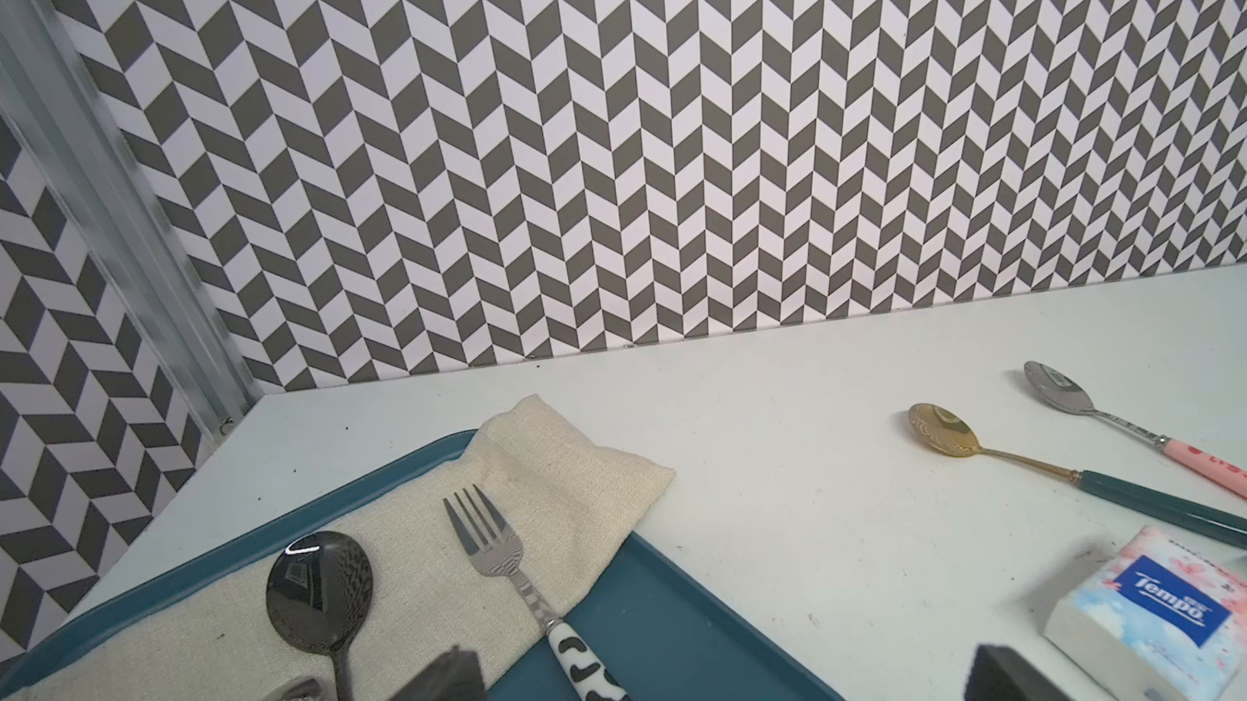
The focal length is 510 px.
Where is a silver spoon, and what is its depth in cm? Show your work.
Position in the image: (320, 580)
Edges: (271, 621), (357, 632)
Span in the image = √((357 - 271)² + (632 - 621)²) = 87 px
Physical span ≈ 4.4 cm
Depth = focal length × physical span / span in the image = 510 × 4.4 / 87 = 25.8 cm
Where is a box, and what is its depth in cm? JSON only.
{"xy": [1160, 626], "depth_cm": 22.3}
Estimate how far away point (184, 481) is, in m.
0.408
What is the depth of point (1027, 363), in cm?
39.6
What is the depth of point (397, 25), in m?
0.371
